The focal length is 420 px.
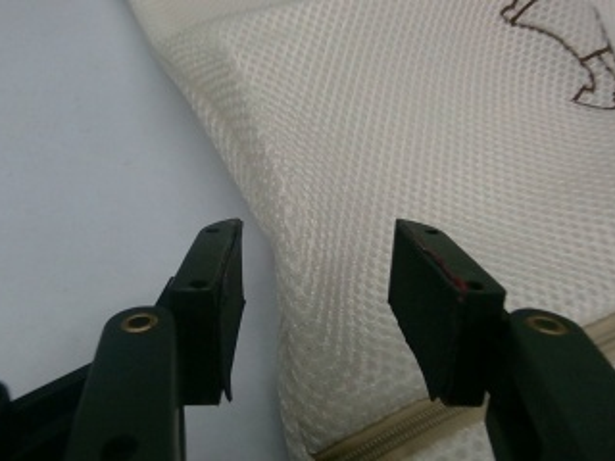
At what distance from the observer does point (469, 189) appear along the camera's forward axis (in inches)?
7.10

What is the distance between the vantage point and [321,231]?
163 millimetres

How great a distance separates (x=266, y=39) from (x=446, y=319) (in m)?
0.167

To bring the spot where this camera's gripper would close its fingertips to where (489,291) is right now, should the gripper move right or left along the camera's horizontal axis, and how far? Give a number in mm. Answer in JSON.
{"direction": "right", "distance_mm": 29}

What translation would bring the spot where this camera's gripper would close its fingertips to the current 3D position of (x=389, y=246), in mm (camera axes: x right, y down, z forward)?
(30, -1, 49)

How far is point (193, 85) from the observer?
190 mm

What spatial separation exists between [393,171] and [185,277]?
12.6 cm

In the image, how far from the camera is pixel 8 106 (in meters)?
0.203

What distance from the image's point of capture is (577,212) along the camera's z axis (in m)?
0.172

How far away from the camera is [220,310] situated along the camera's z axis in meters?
0.075

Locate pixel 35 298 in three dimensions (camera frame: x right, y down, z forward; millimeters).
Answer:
(-101, 25, 148)

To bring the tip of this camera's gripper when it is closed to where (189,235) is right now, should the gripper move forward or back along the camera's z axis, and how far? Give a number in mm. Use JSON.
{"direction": "forward", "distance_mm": 49}

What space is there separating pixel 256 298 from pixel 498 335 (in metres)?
0.088

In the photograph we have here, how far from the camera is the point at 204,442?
4.91 inches

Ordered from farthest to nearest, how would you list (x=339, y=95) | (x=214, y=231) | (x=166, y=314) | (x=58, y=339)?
(x=339, y=95) > (x=58, y=339) > (x=214, y=231) > (x=166, y=314)

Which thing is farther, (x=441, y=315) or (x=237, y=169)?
(x=237, y=169)

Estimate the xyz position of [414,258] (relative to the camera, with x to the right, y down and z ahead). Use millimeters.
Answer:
(23, 6, 93)

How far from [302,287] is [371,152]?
0.076 m

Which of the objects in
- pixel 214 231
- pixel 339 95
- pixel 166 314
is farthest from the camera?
pixel 339 95

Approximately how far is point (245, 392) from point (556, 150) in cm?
16.7

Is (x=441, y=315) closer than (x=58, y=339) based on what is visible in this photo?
Yes

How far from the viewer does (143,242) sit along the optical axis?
0.528 ft

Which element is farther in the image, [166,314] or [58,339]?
[58,339]

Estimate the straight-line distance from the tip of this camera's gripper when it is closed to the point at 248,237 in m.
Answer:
0.057

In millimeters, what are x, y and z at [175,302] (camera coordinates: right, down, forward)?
(-23, 13, 72)

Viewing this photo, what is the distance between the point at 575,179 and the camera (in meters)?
0.182

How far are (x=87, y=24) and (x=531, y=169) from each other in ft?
0.837
